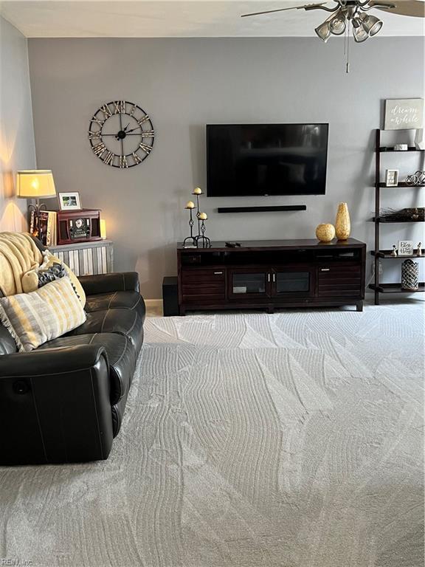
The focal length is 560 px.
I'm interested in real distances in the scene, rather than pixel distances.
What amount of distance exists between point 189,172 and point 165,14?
1486 millimetres

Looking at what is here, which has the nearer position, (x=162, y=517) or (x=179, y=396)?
(x=162, y=517)

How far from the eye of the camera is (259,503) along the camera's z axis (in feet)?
7.56

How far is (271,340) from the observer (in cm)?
449

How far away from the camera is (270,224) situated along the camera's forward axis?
18.7ft

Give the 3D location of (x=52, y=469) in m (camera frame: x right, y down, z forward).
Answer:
(-0.74, 0.86, 2.60)

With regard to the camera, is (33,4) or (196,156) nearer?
(33,4)

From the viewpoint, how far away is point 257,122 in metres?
5.54

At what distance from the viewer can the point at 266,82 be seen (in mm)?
5465

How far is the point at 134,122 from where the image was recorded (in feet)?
17.9

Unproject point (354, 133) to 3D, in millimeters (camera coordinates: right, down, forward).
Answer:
(1412, -1492, 5605)

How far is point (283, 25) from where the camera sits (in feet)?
16.2

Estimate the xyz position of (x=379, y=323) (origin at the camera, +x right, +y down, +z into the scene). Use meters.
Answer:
(1.46, 0.35, 4.92)

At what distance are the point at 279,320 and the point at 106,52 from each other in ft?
9.80

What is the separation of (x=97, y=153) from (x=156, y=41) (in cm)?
119

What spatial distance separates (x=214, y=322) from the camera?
5.05m

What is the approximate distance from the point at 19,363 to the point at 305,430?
1.47 m

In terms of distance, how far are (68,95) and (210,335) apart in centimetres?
270

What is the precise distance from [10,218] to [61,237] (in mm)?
478

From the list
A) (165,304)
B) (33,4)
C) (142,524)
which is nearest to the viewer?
(142,524)

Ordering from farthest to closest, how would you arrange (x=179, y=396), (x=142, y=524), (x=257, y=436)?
(x=179, y=396)
(x=257, y=436)
(x=142, y=524)

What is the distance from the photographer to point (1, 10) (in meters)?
4.46

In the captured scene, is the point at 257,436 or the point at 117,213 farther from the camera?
the point at 117,213
